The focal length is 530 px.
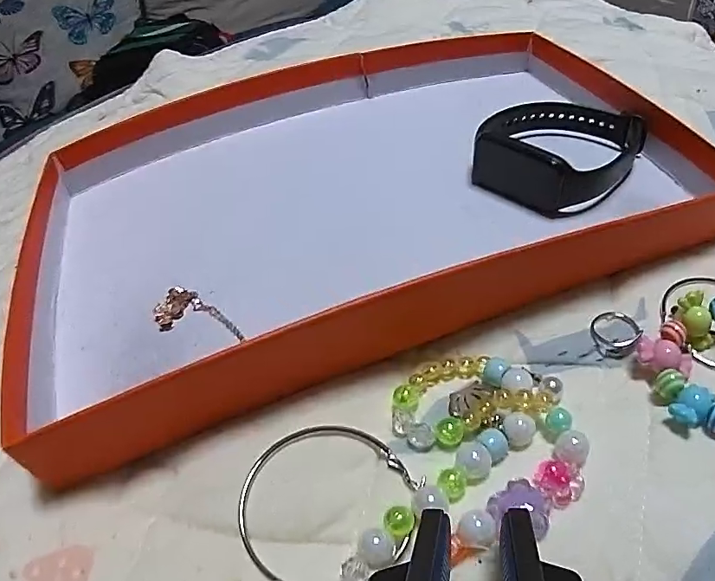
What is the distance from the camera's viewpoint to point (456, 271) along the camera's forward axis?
15.0cm

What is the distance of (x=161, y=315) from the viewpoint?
0.193 m

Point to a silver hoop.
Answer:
(320,505)

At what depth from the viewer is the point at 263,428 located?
155 mm

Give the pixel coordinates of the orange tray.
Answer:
[388,310]

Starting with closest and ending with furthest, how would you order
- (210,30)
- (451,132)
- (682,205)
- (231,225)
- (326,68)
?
(682,205) → (231,225) → (451,132) → (326,68) → (210,30)

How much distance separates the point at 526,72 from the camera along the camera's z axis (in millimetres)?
321

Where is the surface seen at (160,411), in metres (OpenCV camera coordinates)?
(-0.057, 0.031, 0.141)

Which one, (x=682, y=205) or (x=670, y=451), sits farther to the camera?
(x=682, y=205)

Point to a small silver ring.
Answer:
(615,329)

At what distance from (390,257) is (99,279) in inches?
5.00

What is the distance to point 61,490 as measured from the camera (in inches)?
5.75

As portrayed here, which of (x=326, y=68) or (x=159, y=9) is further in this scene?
(x=159, y=9)

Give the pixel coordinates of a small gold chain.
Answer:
[178,305]

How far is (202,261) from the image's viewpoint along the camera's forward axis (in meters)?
0.213

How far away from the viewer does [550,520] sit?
12.3cm

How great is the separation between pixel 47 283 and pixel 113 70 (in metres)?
1.370

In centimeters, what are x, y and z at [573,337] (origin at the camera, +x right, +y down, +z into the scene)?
(7.2, 1.5, 16.7)

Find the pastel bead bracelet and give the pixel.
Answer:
(500, 444)

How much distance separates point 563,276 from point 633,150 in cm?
9.9

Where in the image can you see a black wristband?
[557,158]

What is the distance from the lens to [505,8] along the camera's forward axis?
1.384 ft

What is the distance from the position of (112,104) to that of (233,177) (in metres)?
0.208
